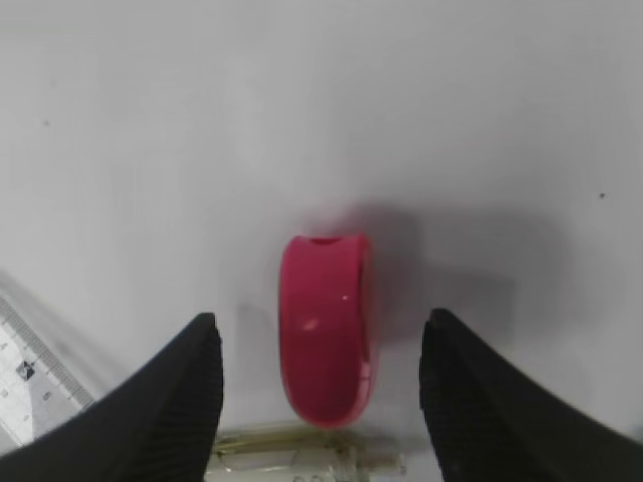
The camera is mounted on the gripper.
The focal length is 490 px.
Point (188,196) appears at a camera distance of 14 cm.
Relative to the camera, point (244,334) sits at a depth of 14 cm.
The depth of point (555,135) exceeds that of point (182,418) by 3 cm.
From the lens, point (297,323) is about 10 cm away.
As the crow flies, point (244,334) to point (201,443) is 5 cm.
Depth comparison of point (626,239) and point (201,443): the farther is point (626,239).
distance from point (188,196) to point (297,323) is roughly 5 cm
